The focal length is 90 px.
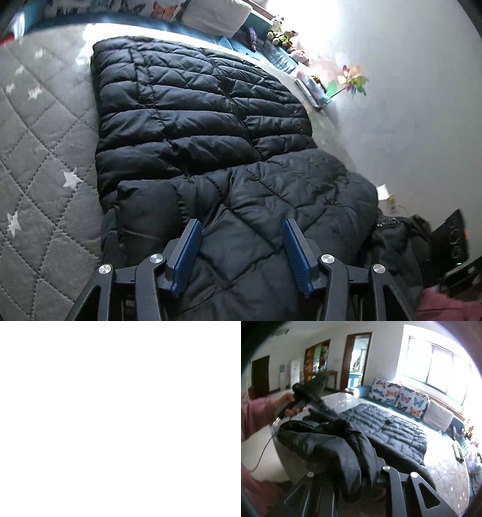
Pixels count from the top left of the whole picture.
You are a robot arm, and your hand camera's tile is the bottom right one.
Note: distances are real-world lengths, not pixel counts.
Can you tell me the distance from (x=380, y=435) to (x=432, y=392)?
2460 mm

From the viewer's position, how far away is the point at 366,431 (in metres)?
0.327

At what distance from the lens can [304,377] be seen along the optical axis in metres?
2.819

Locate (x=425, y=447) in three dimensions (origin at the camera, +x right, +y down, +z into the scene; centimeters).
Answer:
(23.5, 8.6, 27.1)

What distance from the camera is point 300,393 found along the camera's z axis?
0.628 ft

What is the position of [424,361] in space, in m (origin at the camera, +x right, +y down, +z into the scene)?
(1.713, -1.687, 1.607)

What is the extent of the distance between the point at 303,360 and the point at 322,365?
1.253m

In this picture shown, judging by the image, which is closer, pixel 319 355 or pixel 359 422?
pixel 359 422

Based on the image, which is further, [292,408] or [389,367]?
[389,367]

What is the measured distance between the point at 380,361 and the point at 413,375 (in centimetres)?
105.5

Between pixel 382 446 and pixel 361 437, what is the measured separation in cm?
12.6

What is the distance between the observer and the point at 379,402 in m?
1.679

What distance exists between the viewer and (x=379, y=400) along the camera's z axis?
5.811ft

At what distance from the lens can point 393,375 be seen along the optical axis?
1.709m

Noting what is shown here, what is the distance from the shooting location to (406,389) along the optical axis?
59.95 inches

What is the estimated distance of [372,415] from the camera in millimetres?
437
